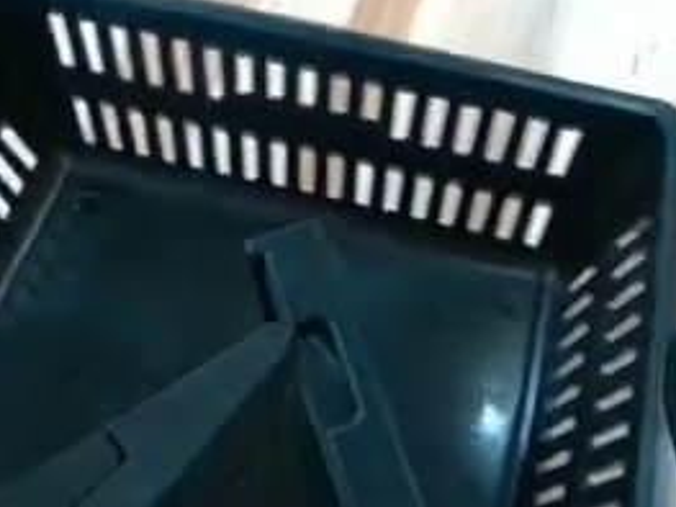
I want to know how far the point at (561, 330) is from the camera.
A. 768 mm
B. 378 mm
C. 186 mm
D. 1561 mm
C. 186 mm

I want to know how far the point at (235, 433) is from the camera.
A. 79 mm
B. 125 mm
A. 79 mm

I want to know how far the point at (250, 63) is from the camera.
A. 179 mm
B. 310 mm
A. 179 mm

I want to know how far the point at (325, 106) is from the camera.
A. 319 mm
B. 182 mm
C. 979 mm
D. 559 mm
B. 182 mm

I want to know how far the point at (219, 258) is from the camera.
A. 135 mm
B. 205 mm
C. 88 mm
B. 205 mm

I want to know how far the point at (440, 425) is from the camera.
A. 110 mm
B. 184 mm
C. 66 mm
B. 184 mm

